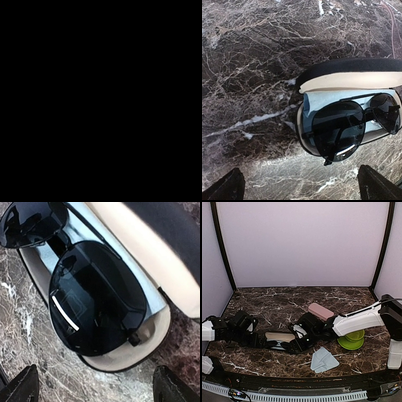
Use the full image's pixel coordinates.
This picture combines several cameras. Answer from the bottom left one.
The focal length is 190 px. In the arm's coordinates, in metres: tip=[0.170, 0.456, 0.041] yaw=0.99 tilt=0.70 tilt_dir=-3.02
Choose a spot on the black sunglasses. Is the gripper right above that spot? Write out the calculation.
Black sunglasses: pixel (89, 298)
Where the gripper would land: (98, 375)
Gap right in the image ≈ -0.002 m
Gap up in the image ≈ 0.044 m
Image right, in the arm's axes = (cos(yaw), sin(yaw)) = (cos(0.99), sin(0.99)) = (0.549, 0.836)
Image up, in the arm's axes = (-sin(yaw), cos(yaw)) = (-0.836, 0.549)
Move = gap right · image right + gap up · image up = -0.002 · (0.549, 0.836) + 0.044 · (-0.836, 0.549) = (-0.038, 0.022) m
Goal = tip + move = (0.170, 0.456) + (-0.038, 0.022) = (0.132, 0.478) m
Distance to move = √((-0.038)² + 0.022²) = 0.044 m
Lined up (within 0.02 m)? 0.044 ≥ 0.02, so no
